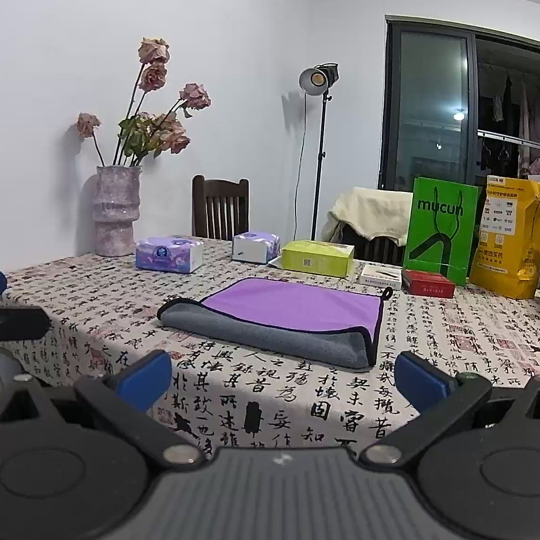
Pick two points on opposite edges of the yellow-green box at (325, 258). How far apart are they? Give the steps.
True size ~ 17.4 cm
Edges: (282, 253), (352, 262)
Size in the image = sqrt((352 - 282)**2 + (262 - 253)**2) = 71 px
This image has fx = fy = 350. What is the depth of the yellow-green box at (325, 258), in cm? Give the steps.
Depth = focal length * true size / size in the image = 350 * 17.4 / 71 = 85.8 cm
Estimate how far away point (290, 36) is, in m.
1.910
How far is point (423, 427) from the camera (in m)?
0.064
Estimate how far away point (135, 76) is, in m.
0.883
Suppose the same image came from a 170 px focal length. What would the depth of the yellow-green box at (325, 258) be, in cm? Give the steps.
Depth = focal length * true size / size in the image = 170 * 17.4 / 71 = 41.7 cm
